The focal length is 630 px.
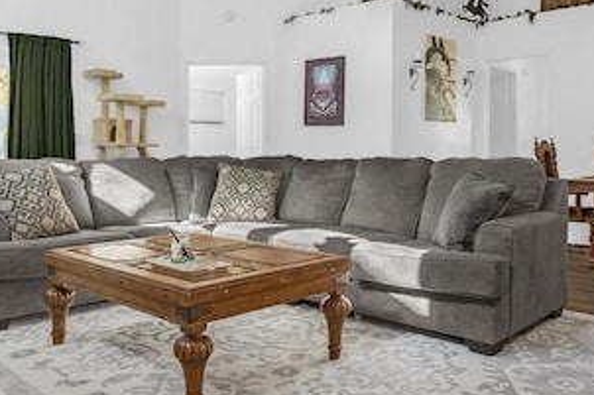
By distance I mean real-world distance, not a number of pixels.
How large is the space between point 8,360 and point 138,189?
77.9 inches

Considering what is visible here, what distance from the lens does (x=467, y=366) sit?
9.42 feet

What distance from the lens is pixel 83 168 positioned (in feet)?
15.7

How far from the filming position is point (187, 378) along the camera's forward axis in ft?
7.95

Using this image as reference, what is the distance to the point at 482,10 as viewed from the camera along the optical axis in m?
6.93

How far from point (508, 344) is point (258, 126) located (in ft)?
15.2

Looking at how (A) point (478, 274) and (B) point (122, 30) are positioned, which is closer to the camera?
(A) point (478, 274)

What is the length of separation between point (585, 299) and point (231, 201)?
8.38 feet

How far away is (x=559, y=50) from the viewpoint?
6.45 meters

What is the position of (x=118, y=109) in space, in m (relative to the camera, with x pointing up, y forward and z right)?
(0.87, 6.18, -1.70)

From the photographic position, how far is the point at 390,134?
235 inches

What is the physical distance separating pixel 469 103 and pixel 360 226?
3.43 m

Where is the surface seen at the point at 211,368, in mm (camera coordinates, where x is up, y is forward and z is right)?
(-749, 2907, -370)

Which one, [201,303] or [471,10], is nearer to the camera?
[201,303]

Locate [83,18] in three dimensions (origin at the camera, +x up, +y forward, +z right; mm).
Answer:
(1737, 6134, -2044)

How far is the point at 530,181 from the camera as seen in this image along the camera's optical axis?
3588mm

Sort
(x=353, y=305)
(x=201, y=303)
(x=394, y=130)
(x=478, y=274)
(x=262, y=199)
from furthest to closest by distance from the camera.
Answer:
1. (x=394, y=130)
2. (x=262, y=199)
3. (x=353, y=305)
4. (x=478, y=274)
5. (x=201, y=303)

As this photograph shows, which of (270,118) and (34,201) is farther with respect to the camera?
(270,118)

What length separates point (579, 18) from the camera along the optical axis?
630 cm

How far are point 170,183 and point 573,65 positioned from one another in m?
4.30

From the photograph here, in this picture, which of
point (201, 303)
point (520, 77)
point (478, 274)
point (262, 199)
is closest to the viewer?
point (201, 303)

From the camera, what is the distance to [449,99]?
6679 mm

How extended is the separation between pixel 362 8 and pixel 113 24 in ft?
8.21
